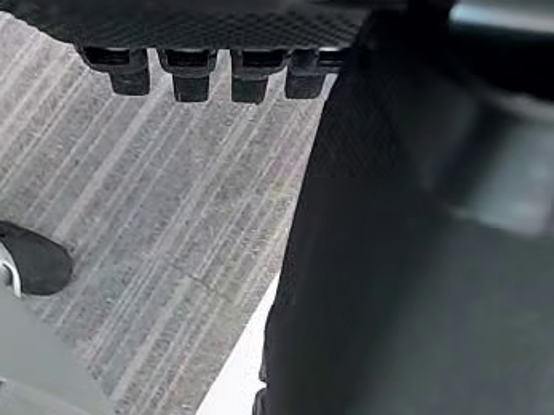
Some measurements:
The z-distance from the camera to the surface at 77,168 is 57 cm.
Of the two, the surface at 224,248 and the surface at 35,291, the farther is the surface at 224,248.
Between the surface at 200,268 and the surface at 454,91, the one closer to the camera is the surface at 454,91.
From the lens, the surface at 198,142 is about 63 cm away.
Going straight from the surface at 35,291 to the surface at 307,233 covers 51 cm.
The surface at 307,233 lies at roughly 7 cm from the camera.
